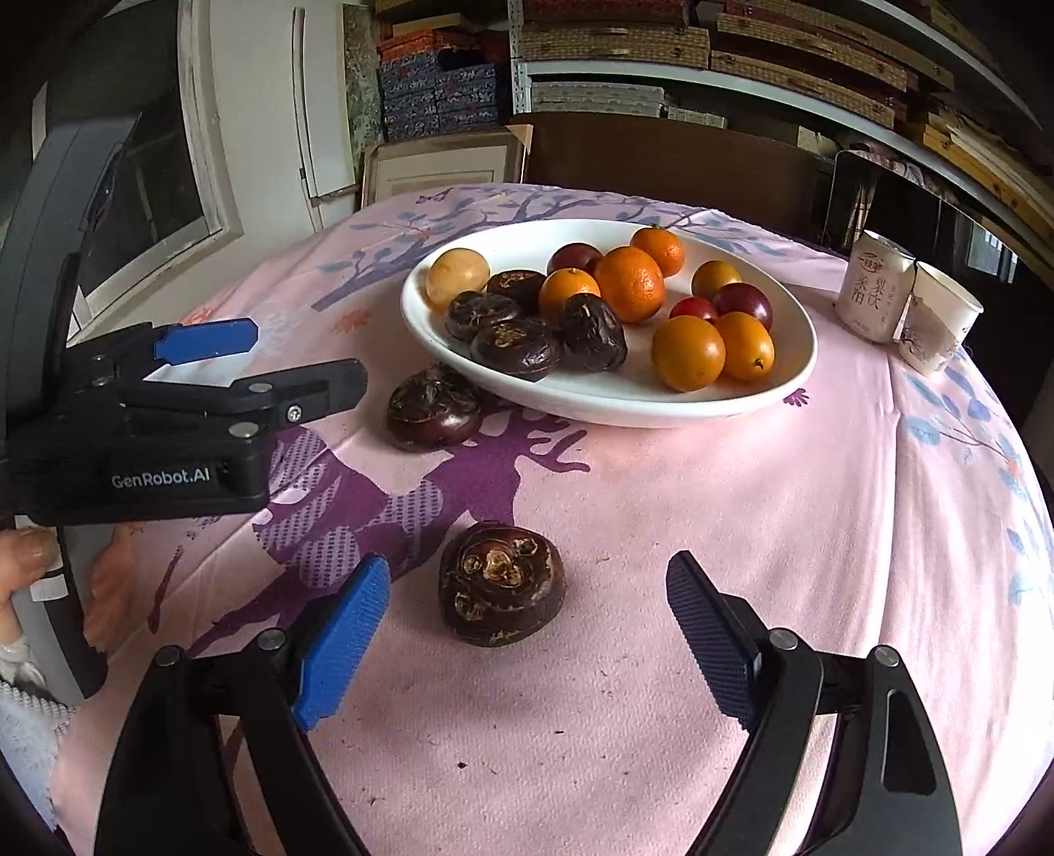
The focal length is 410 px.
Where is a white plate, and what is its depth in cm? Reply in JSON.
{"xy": [528, 251], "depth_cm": 30.3}
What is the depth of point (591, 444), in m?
0.180
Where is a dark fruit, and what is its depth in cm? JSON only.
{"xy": [502, 590], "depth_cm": 11.5}
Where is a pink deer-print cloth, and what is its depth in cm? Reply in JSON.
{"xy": [876, 506], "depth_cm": 14.4}
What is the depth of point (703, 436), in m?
0.182
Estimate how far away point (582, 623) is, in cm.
12.7
